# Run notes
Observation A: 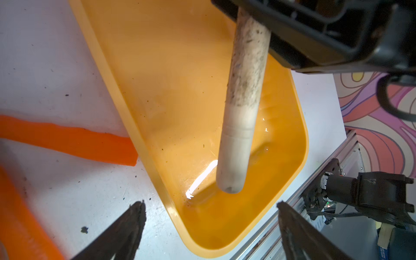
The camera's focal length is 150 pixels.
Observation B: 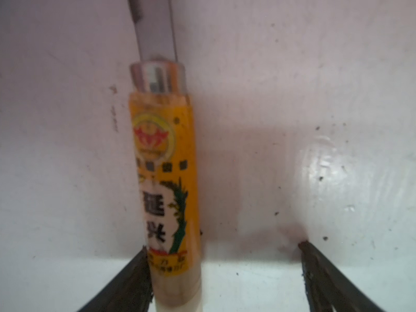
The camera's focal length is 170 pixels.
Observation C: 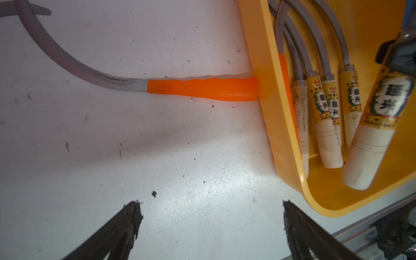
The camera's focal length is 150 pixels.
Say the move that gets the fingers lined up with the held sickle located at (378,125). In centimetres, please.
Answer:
right: 16.6, then up: 2.6
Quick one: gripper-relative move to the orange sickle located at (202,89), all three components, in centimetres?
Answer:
left: 0.7, then up: 4.4, then forward: 12.8
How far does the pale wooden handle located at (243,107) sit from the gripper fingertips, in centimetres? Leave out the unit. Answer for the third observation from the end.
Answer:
6.7
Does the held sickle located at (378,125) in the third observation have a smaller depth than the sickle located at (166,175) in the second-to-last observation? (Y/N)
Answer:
N.
